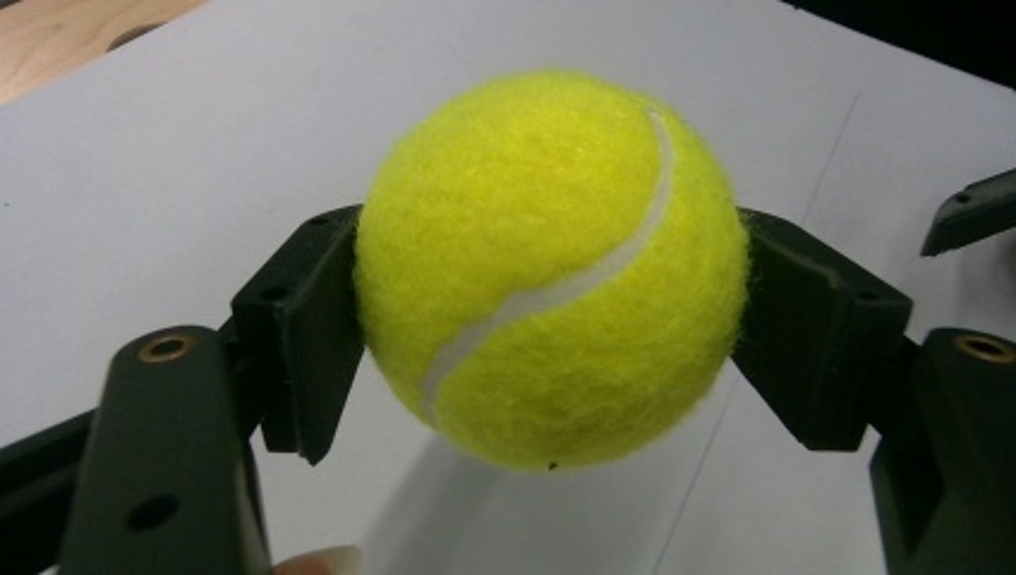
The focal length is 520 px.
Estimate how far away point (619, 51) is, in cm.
27.9
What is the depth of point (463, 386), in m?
0.08
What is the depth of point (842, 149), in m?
0.25
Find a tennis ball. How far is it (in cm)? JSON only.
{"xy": [552, 271], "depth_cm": 7.3}
